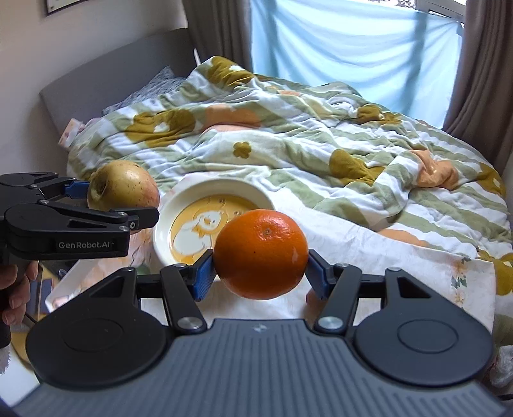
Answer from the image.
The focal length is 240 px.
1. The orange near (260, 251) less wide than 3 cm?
no
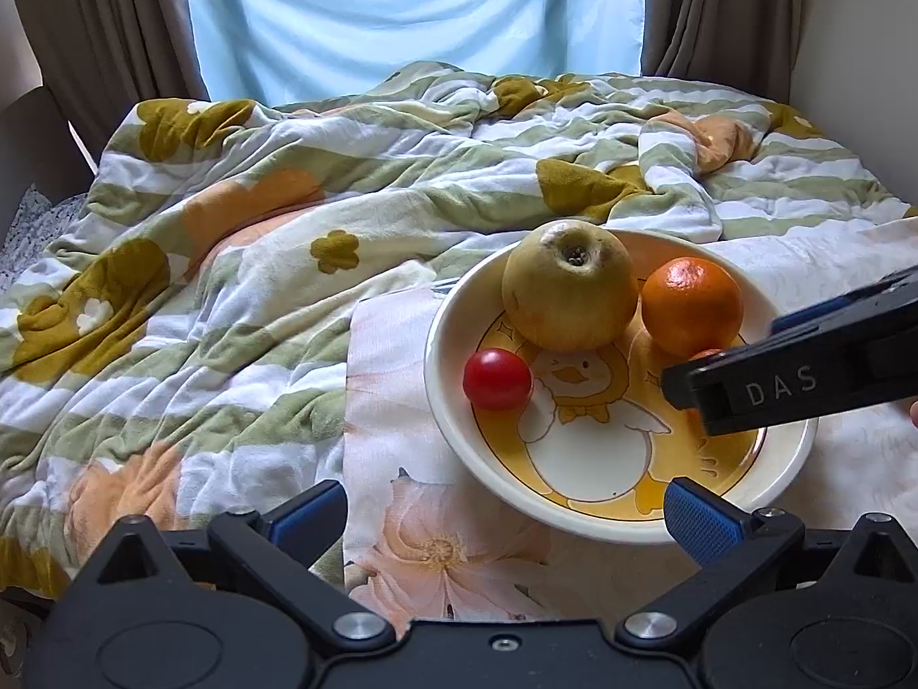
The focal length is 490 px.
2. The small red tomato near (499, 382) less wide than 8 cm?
yes
